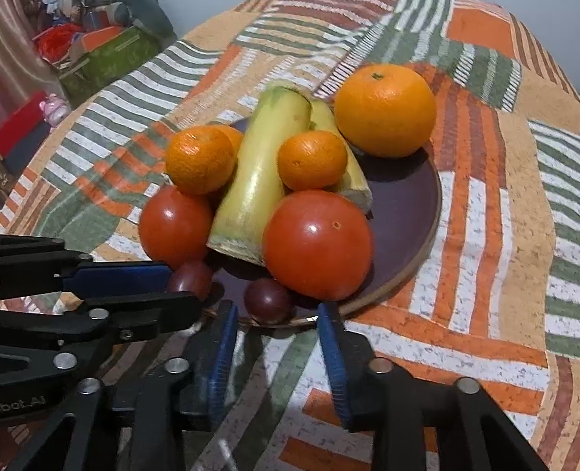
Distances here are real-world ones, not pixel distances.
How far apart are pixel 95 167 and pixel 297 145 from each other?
22.9 centimetres

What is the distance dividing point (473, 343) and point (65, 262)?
202 millimetres

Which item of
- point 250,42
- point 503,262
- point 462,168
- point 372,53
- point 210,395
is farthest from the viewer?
point 250,42

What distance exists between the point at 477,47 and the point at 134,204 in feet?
1.490

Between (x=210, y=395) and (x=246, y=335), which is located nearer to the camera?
(x=210, y=395)

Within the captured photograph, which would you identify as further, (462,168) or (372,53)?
(372,53)

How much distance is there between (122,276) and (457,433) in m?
0.149

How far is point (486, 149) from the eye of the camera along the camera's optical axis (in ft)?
0.605

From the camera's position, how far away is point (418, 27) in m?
0.336

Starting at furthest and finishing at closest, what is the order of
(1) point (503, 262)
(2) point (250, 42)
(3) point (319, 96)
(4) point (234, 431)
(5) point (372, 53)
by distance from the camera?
(2) point (250, 42)
(5) point (372, 53)
(3) point (319, 96)
(1) point (503, 262)
(4) point (234, 431)

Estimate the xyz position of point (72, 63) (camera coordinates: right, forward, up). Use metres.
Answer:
(-1.076, 0.994, 0.872)

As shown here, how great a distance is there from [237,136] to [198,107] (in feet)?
0.506

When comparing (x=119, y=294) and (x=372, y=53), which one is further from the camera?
(x=372, y=53)

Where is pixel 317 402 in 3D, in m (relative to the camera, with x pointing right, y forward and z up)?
(0.013, 0.114, -0.072)

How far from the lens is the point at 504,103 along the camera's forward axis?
0.855 ft

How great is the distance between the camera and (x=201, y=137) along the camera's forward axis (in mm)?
138

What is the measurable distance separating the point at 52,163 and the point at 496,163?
47.7cm

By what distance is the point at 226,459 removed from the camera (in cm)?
10.2

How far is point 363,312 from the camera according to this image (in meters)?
0.136

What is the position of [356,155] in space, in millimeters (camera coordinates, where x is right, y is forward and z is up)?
(47, 202, 56)

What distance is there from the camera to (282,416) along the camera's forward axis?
11.3cm

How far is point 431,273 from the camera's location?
14.4 centimetres

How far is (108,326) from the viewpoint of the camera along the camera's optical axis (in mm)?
86
